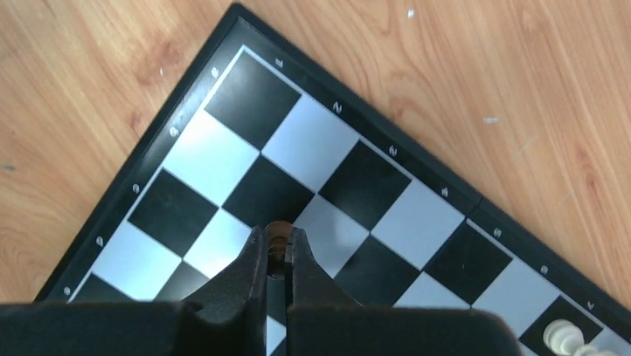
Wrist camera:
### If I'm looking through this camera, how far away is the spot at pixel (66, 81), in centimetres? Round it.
About 17 centimetres

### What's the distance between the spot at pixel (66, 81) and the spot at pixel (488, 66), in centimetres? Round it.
About 20 centimetres

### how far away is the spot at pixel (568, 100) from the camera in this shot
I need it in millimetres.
About 188 millimetres

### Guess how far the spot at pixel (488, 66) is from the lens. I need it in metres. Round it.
About 0.18 metres

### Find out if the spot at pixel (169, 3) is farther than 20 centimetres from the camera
No

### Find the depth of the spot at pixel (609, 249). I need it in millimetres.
About 204 millimetres

